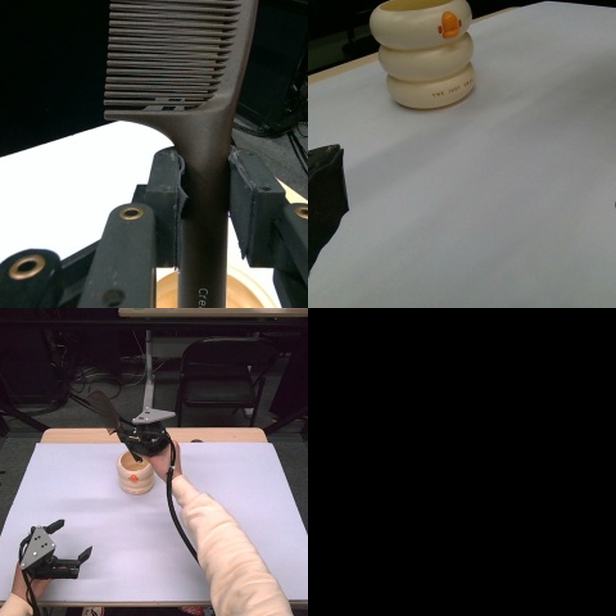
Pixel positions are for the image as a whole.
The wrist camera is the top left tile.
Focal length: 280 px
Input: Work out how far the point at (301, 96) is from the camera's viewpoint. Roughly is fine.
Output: 155 cm
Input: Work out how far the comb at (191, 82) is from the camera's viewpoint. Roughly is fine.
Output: 10 cm
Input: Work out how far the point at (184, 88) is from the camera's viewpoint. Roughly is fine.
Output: 10 cm
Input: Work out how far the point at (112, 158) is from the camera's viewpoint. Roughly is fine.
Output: 41 cm
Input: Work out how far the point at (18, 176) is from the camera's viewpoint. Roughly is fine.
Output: 38 cm
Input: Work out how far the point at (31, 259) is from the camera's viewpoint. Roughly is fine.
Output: 6 cm
